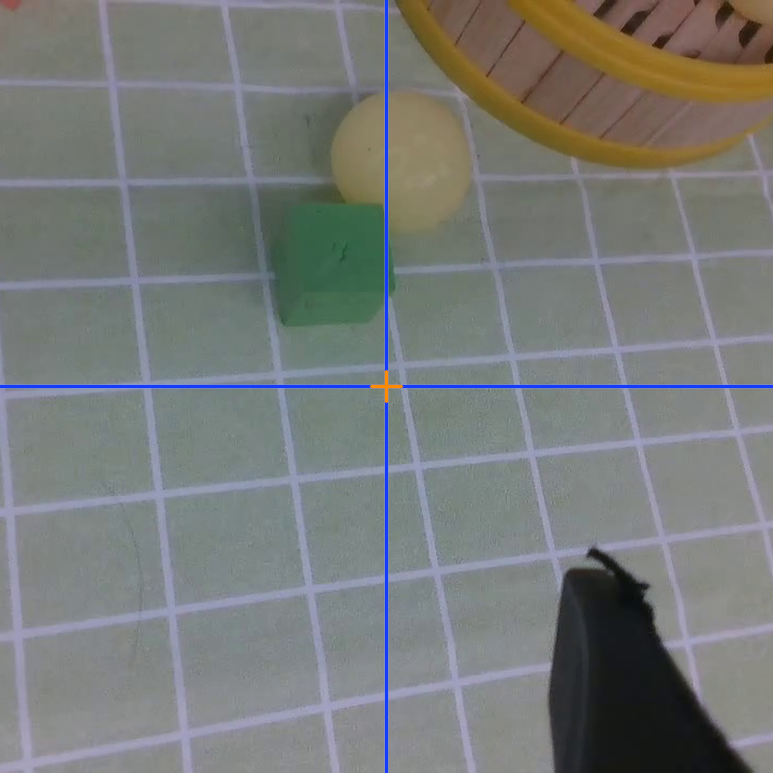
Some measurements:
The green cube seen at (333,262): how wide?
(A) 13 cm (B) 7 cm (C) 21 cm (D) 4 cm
(D)
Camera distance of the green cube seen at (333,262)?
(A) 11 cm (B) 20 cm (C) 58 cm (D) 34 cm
(D)
